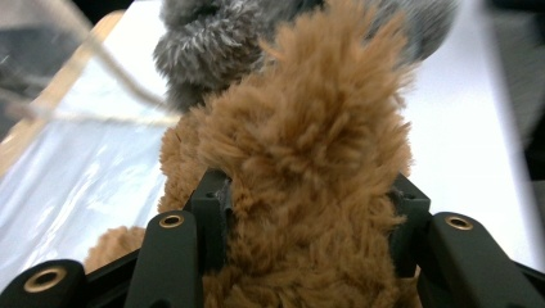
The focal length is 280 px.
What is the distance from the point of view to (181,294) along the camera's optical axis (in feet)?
0.162

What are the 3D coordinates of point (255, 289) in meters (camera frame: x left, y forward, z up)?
(0.005, 0.081, -0.040)

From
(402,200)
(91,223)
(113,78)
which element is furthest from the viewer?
(113,78)

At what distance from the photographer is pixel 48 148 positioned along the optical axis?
32.6 centimetres

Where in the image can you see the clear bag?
(64, 159)

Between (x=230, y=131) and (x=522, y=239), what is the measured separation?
218 millimetres

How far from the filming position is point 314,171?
0.271ft

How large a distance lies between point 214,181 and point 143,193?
21.1 cm

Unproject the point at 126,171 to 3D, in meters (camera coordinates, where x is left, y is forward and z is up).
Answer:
(0.149, 0.285, -0.018)

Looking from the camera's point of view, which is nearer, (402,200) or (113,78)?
(402,200)

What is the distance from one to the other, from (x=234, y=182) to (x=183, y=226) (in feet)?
0.074

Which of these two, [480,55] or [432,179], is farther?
[480,55]

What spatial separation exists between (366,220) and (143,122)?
0.295 m

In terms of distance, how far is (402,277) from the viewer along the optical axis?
79mm

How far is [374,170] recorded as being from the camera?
0.084 m

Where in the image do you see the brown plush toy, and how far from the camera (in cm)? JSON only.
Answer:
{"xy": [302, 148], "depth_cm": 8.3}

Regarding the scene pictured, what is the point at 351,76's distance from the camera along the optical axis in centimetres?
8.1

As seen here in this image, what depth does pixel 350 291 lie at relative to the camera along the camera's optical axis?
0.077 meters

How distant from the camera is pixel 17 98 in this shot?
1.015ft

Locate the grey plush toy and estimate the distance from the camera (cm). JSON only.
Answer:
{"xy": [212, 39], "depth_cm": 13.7}
